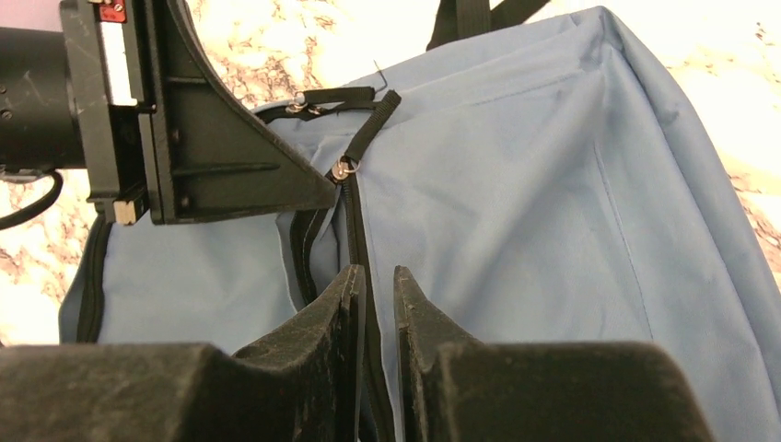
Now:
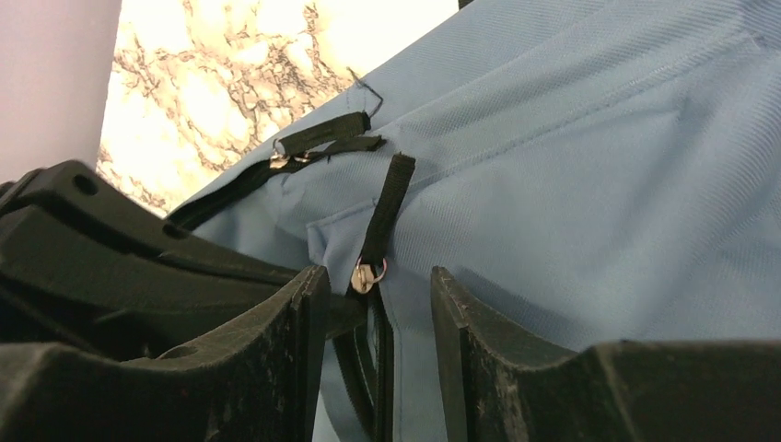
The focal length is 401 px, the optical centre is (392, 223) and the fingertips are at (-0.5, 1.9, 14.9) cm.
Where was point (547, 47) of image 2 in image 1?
[488, 64]
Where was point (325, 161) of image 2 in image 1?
[334, 115]
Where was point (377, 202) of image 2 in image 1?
[364, 123]
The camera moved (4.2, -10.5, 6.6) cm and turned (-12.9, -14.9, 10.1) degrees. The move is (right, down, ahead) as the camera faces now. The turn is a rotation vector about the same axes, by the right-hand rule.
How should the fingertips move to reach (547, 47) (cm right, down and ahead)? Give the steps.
Same point in image 1: (488, 64)
Lens distortion: small
With the camera's turn undone = (488, 64) rotated by (12.9, 14.9, -10.1) degrees = (584, -107)
Disparity in y = -107 − 47 = -154 px
Pixels from centre = -107 − 223 = -330 px
Depth = (focal length × move down − pixels from centre × move ahead) / disparity = (401 × (-10.5) − (-330) × 6.6) / (-154) = (-4210.5 − (-2178)) / (-154) = -2032.5 / (-154) = 13.2 cm
Right of the camera = (x − centre x) × depth / focal length = (547 − 392) × 13.2 / 401 = 5.1 cm
Down from the camera = (y − centre y) × depth / focal length = (47 − 223) × 13.2 / 401 = -5.8 cm
From the fingertips = (right, down, depth) − fingertips = (5.1, -5.8, 13.2) − (-0.5, 1.9, 14.9) = (5.6, -7.7, -1.7) cm
Between the fingers? no
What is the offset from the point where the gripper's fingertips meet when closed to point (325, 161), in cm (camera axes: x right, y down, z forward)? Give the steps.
Same point in image 1: (334, 115)
Lens distortion: small
With the camera's turn undone = (334, 115) rotated by (12.9, 14.9, -10.1) degrees = (410, 16)
Disparity in y = 16 − 161 = -145 px
Pixels from centre = 16 − 223 = -207 px
Depth = (focal length × move down − pixels from centre × move ahead) / disparity = (401 × (-10.5) − (-207) × 6.6) / (-145) = (-4210.5 − (-1366.2)) / (-145) = -2844.3 / (-145) = 19.6 cm
Right of the camera = (x − centre x) × depth / focal length = (325 − 392) × 19.6 / 401 = -3.3 cm
Down from the camera = (y − centre y) × depth / focal length = (161 − 223) × 19.6 / 401 = -3.0 cm
From the fingertips = (right, down, depth) − fingertips = (-3.3, -3.0, 19.6) − (-0.5, 1.9, 14.9) = (-2.8, -4.9, 4.7) cm
Between the fingers? no
